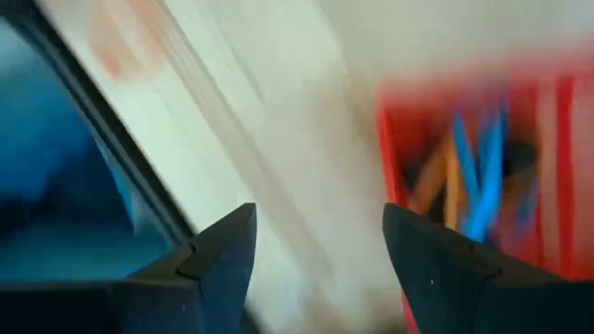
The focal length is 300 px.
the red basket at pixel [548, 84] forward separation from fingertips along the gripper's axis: 9.7 cm.
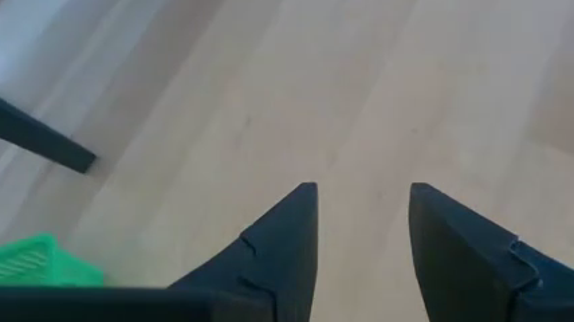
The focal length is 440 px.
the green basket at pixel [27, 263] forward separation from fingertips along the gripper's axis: 10.2 cm.
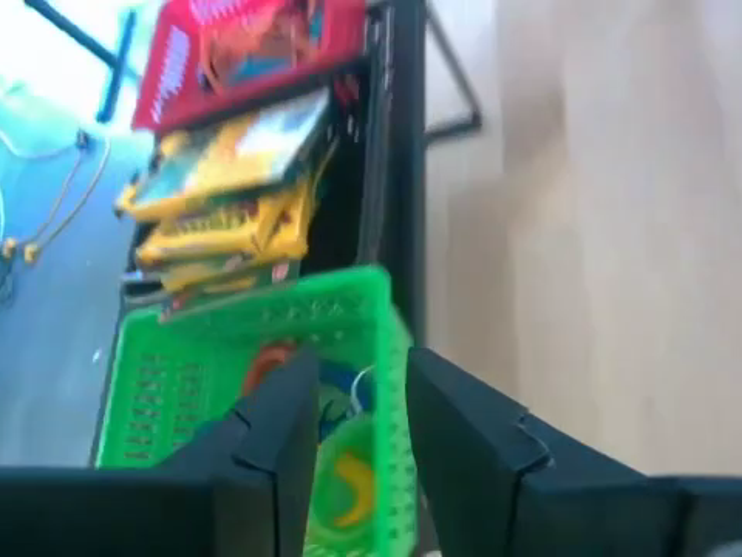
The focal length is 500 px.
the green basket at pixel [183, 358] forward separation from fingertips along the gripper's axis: 14.6 cm.
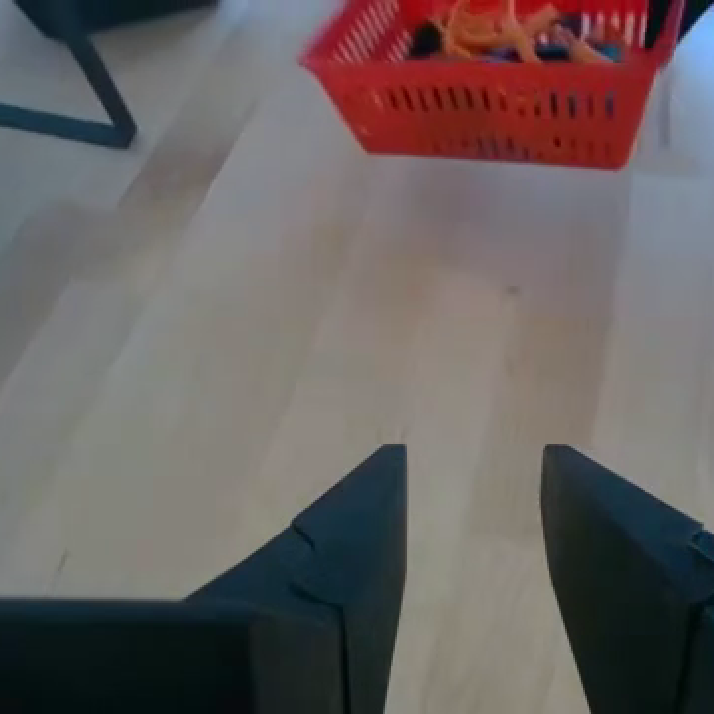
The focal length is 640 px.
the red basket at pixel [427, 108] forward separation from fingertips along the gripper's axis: 19.4 cm.
